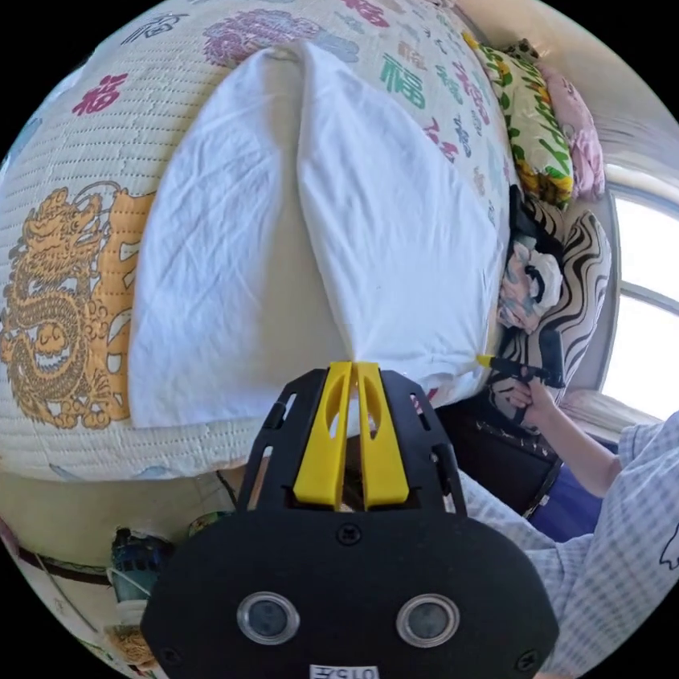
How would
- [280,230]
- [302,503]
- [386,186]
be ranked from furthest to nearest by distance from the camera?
1. [386,186]
2. [280,230]
3. [302,503]

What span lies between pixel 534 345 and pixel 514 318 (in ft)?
0.395

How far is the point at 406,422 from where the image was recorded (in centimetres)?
8.0

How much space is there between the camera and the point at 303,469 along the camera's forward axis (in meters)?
0.065

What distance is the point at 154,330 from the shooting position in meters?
0.118

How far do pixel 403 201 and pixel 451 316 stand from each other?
0.669 feet

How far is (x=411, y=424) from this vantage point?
79mm

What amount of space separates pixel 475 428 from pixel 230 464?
2.561 ft

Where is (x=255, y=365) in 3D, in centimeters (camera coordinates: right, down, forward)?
(-6.7, 2.0, 17.2)

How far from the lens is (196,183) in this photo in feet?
0.367

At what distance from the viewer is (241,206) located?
13.5cm

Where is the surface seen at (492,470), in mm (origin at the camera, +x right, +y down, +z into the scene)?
(512, 437, 570)

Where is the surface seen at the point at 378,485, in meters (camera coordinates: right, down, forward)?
(0.011, 0.044, 0.059)

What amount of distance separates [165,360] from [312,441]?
120 millimetres

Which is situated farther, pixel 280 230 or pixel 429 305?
pixel 429 305

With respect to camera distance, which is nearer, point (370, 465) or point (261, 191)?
point (370, 465)

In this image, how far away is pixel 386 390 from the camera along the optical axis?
98 millimetres

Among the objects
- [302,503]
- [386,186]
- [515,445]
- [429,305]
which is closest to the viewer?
[302,503]

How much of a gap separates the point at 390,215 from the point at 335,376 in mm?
190

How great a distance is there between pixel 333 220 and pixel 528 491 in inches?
35.67

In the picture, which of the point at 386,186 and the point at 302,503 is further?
the point at 386,186

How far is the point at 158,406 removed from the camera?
123mm

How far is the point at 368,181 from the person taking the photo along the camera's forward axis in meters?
0.184
